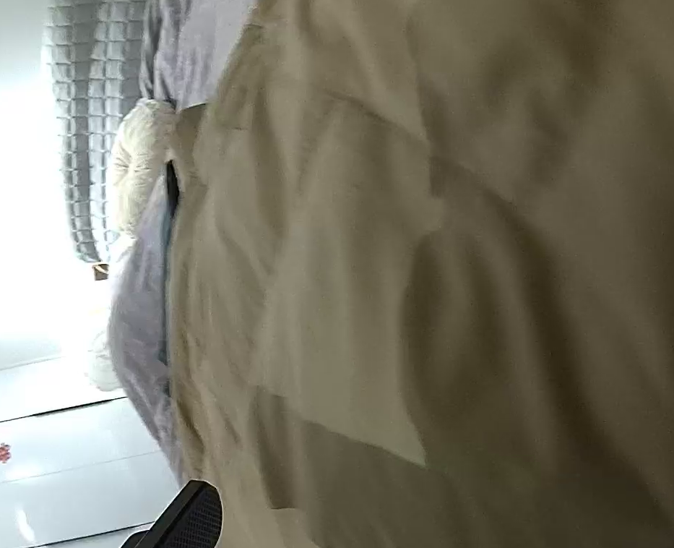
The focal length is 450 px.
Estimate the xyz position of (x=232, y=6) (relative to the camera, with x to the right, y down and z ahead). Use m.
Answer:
(-0.140, -0.335, 0.469)

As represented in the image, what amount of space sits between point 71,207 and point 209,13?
46.92 inches

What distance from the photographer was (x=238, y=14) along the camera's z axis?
445mm

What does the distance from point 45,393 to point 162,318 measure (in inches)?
64.12

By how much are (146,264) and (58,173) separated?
967mm

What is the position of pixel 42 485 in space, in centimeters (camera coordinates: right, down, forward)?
(-139.8, 85.8, 152.3)

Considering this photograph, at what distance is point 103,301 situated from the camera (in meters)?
1.98

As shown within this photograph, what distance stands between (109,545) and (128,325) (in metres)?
1.30

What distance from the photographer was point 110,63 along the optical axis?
117.1cm

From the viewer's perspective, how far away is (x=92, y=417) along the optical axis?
1849mm

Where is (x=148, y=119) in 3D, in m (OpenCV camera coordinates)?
(-0.442, -0.367, 0.920)

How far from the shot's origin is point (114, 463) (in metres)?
1.73

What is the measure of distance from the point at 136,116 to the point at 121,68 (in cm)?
40.0

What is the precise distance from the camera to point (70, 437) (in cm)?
174.1

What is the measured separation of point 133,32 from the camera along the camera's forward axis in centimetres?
111.2

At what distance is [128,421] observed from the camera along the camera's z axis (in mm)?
1895

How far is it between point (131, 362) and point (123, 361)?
30 mm

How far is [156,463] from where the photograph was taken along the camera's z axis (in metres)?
1.79
